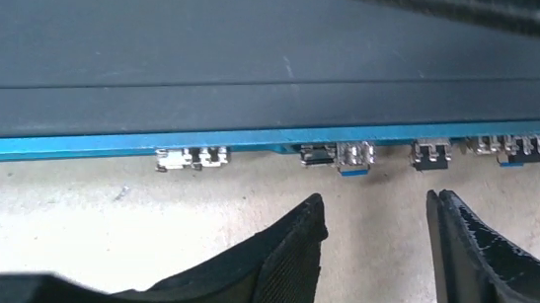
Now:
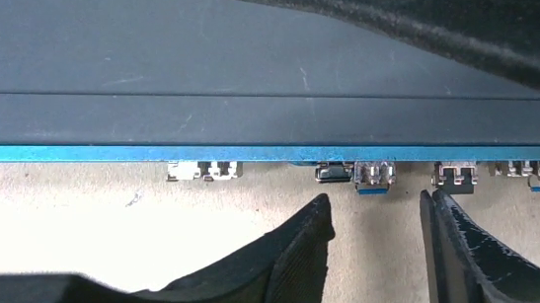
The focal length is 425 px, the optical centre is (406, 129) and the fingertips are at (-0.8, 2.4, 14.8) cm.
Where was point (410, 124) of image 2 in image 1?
[388, 106]
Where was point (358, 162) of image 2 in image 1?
[341, 143]
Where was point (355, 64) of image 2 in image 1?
[336, 53]
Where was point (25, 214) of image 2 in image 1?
[10, 214]
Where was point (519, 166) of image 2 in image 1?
[488, 142]
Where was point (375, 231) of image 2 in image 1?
[358, 212]
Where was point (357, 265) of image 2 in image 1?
[343, 246]
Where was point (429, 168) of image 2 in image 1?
[407, 150]
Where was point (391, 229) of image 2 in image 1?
[373, 210]
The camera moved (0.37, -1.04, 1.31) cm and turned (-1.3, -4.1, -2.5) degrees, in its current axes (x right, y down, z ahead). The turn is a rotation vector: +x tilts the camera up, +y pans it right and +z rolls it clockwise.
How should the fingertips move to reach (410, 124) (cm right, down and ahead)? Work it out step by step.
Same point in image 1: (388, 106)
Lens distortion: small
With the camera's turn undone = (388, 106) rotated by (1.3, 4.1, 2.5) degrees = (420, 96)
Parallax in y = 96 - 124 = -28 px
Pixels from centre = 96 - 129 = -33 px
Depth = (focal length × move down - pixels from centre × move ahead) / parallax = (425 × (-1.04) - (-33) × 1.31) / (-28) = (-442 - (-43.23)) / (-28) = -398.77 / (-28) = 14.2 cm
Right of the camera = (x - centre x) × depth / focal length = (410 - 406) × 14.2 / 425 = 0.1 cm
Down from the camera = (y - centre y) × depth / focal length = (124 - 129) × 14.2 / 425 = -0.2 cm
From the fingertips = (right, down, depth) - fingertips = (0.1, -0.2, 14.2) - (-0.8, 2.4, 14.8) = (0.9, -2.6, -0.6) cm
Between the fingers? no
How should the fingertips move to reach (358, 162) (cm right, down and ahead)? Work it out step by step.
Same point in image 1: (341, 143)
Lens distortion: small
With the camera's turn undone = (341, 143) rotated by (1.3, 4.1, 2.5) degrees = (372, 131)
Parallax in y = 131 - 162 = -31 px
Pixels from centre = 131 - 129 = 2 px
Depth = (focal length × move down - pixels from centre × move ahead) / parallax = (425 × (-1.04) - 2 × 1.31) / (-31) = (-442 - 2.62) / (-31) = -444.62 / (-31) = 14.3 cm
Right of the camera = (x - centre x) × depth / focal length = (358 - 406) × 14.3 / 425 = -1.6 cm
Down from the camera = (y - centre y) × depth / focal length = (162 - 129) × 14.3 / 425 = 1.1 cm
From the fingertips = (right, down, depth) - fingertips = (-1.6, 1.1, 14.3) - (-0.8, 2.4, 14.8) = (-0.8, -1.3, -0.5) cm
Between the fingers? maybe
